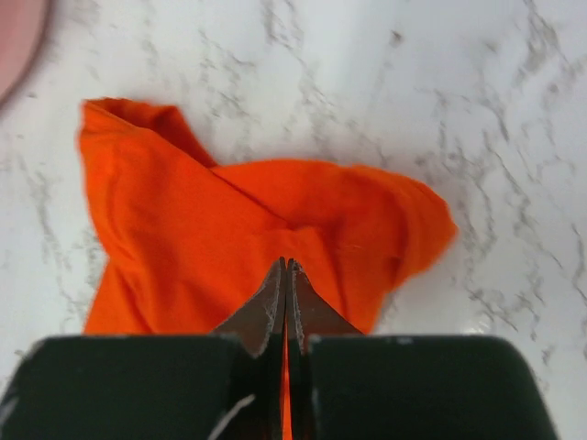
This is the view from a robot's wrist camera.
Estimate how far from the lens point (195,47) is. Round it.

Depth: 0.25 m.

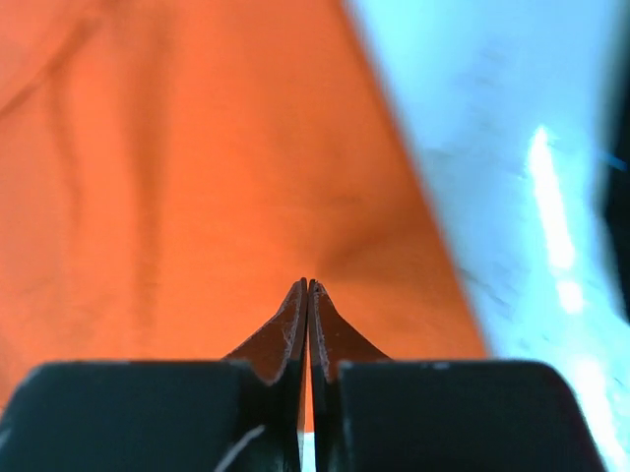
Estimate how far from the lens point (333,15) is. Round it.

Depth: 0.12 m.

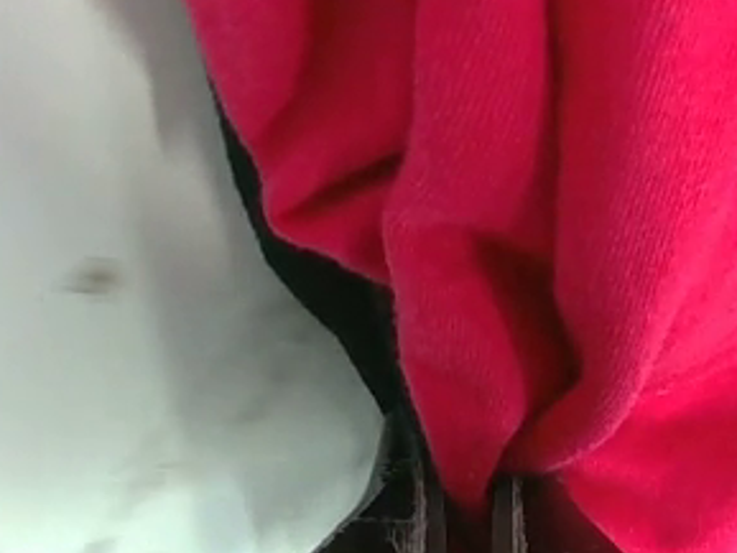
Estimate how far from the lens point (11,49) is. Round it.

Depth: 0.11 m.

